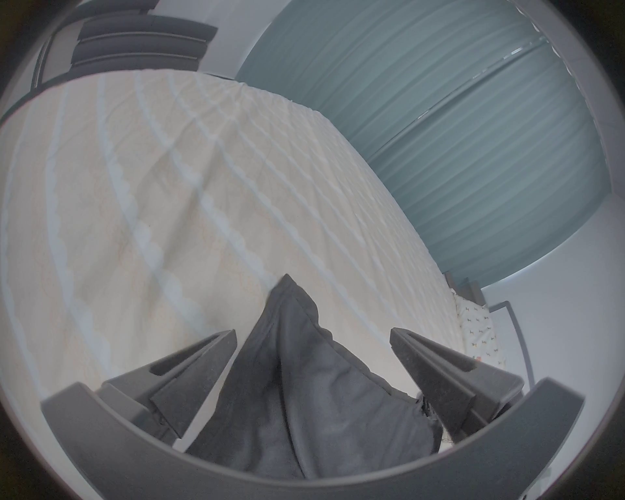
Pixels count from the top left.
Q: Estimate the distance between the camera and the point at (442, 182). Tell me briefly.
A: Somewhere near 1.048 m.
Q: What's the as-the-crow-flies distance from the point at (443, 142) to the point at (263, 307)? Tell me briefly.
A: About 1.508 m apart.
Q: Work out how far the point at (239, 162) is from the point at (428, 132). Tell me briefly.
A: approx 1.380 m
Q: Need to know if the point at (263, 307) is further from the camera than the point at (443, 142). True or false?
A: False.
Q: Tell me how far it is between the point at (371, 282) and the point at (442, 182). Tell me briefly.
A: Roughly 1.299 m.
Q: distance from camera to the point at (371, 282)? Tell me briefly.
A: Maybe 0.308 m.
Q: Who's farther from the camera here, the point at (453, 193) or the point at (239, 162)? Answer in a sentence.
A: The point at (453, 193) lies farther out.
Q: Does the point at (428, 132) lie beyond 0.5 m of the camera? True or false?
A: True.
